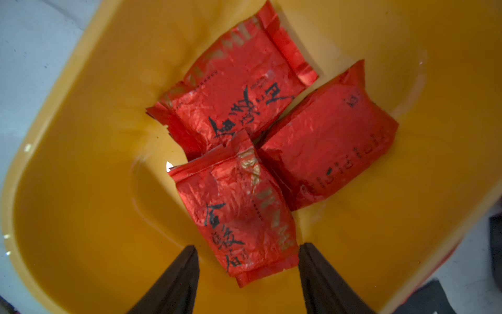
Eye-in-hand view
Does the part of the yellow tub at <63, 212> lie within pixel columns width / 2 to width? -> No
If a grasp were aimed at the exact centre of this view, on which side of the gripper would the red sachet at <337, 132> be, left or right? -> Right
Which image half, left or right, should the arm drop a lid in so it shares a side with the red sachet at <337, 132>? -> Right
